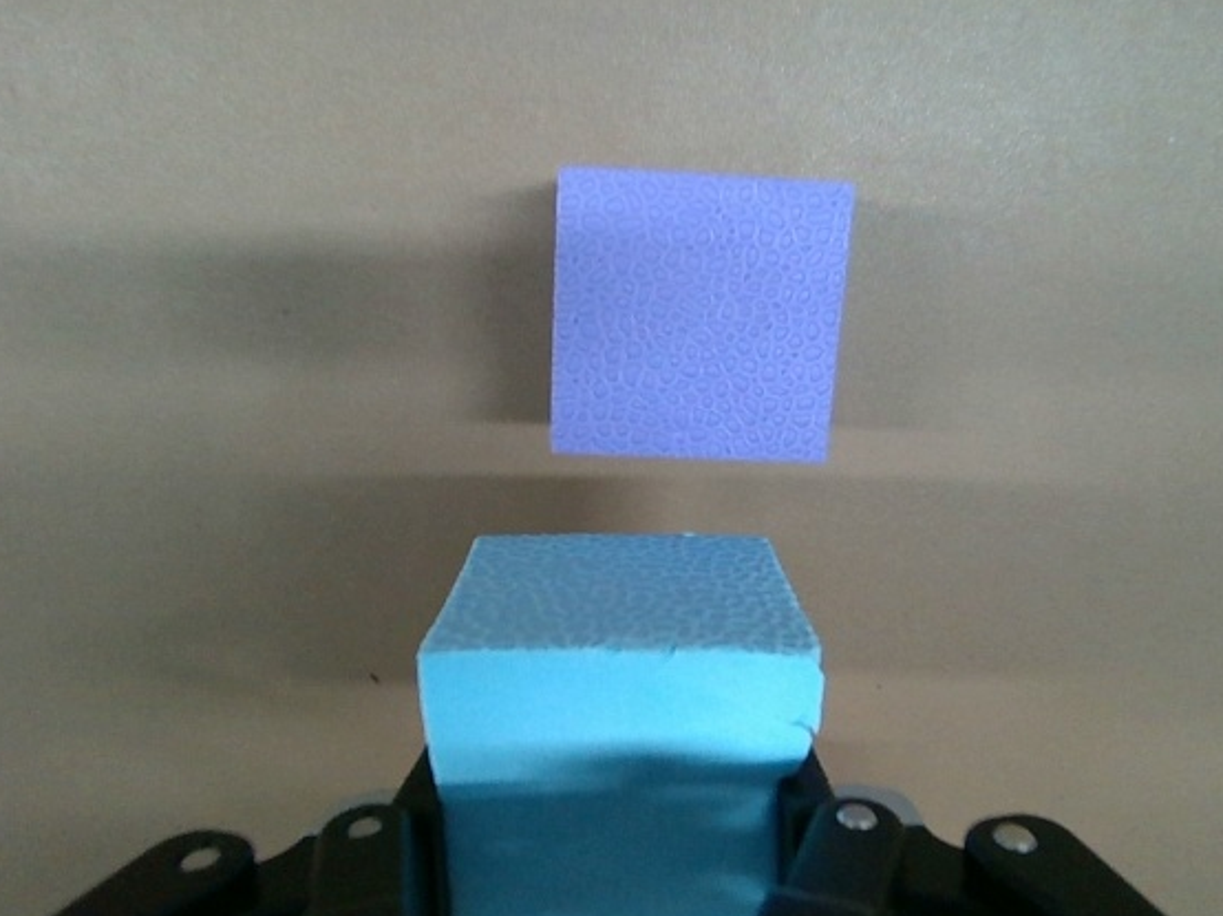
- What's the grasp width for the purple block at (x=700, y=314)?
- ~5.8 centimeters
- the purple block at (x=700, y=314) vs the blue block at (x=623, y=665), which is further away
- the purple block
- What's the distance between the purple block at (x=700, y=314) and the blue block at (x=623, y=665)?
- ~7.9 centimeters
